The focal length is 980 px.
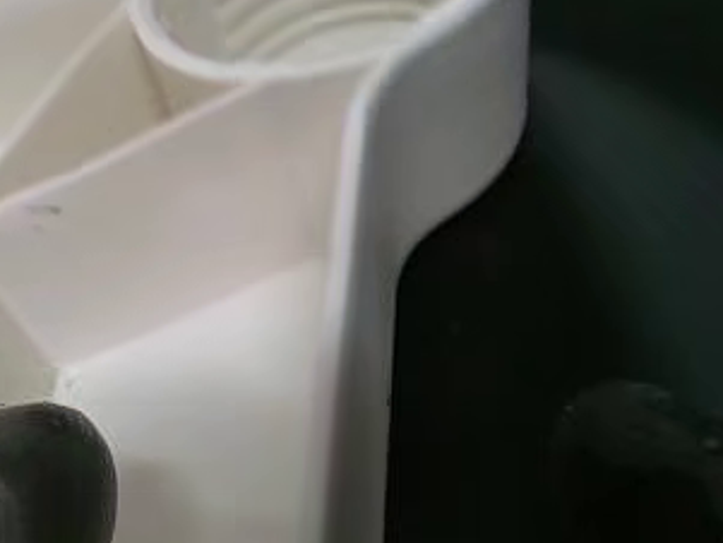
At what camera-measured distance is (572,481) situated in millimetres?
96

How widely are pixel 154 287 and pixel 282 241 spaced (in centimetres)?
2.0

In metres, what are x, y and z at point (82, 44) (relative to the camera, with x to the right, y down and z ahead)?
(-0.048, -0.039, 0.167)

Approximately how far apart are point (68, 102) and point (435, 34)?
0.06 meters

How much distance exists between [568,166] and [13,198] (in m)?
0.08

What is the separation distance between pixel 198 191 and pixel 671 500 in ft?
0.26

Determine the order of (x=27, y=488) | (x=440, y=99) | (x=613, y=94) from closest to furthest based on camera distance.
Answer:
(x=27, y=488)
(x=440, y=99)
(x=613, y=94)

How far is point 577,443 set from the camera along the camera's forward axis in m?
0.10

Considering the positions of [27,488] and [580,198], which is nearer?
[27,488]

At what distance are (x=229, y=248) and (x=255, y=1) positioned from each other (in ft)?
0.15

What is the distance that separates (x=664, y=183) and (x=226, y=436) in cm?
7.4

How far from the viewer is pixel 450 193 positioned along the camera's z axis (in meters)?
0.14

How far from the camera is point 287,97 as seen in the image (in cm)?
12.7

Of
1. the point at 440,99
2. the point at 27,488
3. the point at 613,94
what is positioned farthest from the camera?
the point at 613,94

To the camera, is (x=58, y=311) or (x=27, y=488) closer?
(x=27, y=488)

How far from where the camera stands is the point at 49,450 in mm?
83

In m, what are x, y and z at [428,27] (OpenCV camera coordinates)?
(0.008, -0.029, 0.124)

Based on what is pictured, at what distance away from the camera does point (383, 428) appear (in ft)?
0.40

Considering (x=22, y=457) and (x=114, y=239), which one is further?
(x=114, y=239)

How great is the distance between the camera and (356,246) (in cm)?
11.3

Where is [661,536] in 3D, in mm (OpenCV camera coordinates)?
(25, 22, 81)

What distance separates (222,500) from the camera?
122 mm

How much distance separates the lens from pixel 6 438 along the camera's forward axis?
0.268 ft
